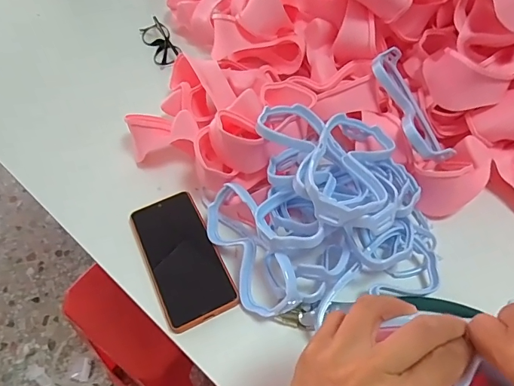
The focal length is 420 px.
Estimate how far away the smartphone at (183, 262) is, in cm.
47.8
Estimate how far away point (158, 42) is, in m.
0.724
